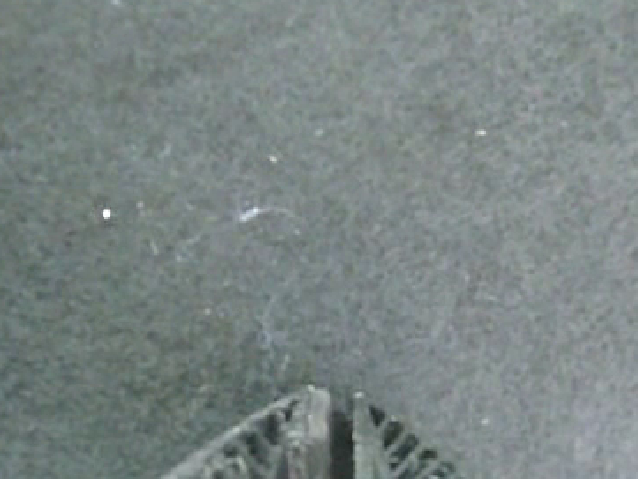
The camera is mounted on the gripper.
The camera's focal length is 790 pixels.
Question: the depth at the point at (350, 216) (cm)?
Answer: 13.9 centimeters.

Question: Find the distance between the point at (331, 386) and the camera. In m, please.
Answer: 0.138 meters.

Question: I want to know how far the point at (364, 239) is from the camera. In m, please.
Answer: 0.139 meters.

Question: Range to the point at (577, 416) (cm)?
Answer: 13.3 centimeters.

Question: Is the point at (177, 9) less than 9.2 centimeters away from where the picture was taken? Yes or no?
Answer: No.

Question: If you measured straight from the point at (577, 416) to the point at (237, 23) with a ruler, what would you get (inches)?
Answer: 3.5 inches.

